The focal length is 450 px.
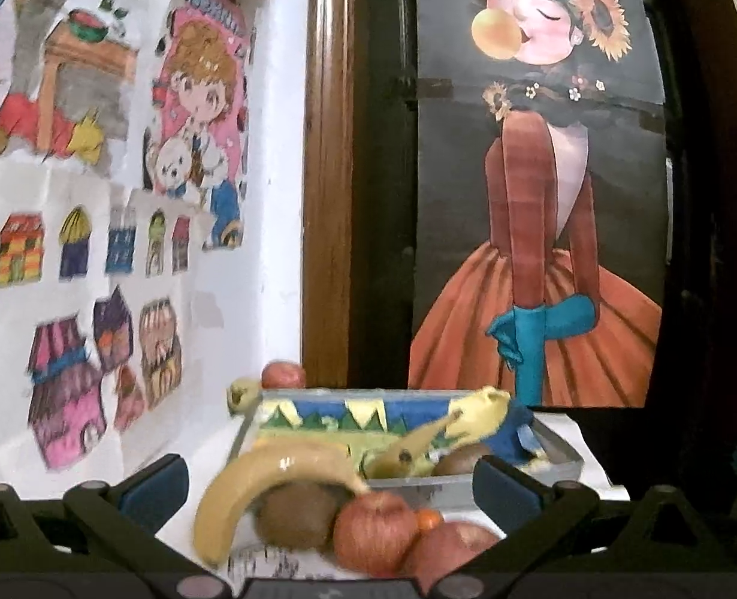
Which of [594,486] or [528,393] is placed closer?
[594,486]

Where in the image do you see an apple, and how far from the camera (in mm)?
(283, 374), 650 mm

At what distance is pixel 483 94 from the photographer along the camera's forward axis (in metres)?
0.857

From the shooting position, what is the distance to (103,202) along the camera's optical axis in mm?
302

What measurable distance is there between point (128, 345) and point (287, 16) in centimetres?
63.2

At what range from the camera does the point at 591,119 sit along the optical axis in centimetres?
84.3

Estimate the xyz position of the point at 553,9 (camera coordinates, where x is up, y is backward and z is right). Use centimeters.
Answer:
(69.3, -81.7, 44.6)

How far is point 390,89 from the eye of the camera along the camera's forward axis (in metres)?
0.869

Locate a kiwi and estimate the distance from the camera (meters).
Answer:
(461,457), 0.383 meters

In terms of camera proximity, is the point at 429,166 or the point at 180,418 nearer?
the point at 180,418

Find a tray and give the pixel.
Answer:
(554, 463)

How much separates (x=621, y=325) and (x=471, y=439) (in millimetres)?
581

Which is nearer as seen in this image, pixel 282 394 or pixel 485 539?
pixel 485 539

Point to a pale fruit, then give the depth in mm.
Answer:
(243, 396), 577 mm

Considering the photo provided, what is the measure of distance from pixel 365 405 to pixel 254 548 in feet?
1.043

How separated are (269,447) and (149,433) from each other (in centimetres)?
13.1

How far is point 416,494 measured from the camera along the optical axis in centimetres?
36.4

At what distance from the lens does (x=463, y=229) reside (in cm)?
89.4

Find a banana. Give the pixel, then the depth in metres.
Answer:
[262,476], 0.327 metres

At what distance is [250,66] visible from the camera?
0.590 meters

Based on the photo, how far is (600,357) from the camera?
2.957ft

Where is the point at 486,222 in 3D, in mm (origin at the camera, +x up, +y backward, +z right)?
(162, -888, 245)
